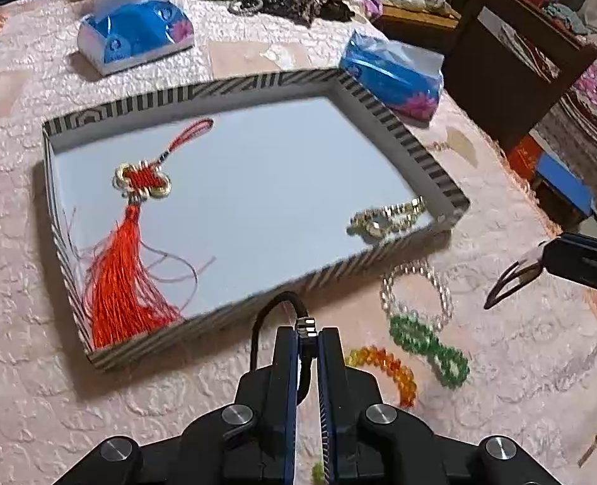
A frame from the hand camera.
extra camera distance the surface at <402, 89> compared to the surface at <142, 255>: 0.165 m
the surface at <364, 460> distance from viewpoint: 0.068 m
camera-to-surface at <165, 404> distance: 0.216 m
the surface at <558, 5> distance from lens: 2.189 m
the surface at <142, 255> to the surface at <169, 209> dist: 0.048 m
farther from viewpoint the surface at <169, 209> vs the surface at <518, 126>: the surface at <518, 126>
range the surface at <518, 126> to the surface at <402, 89>: 0.536 m
straight-line distance the surface at <558, 5> to the surface at <165, 404>: 3.585 m
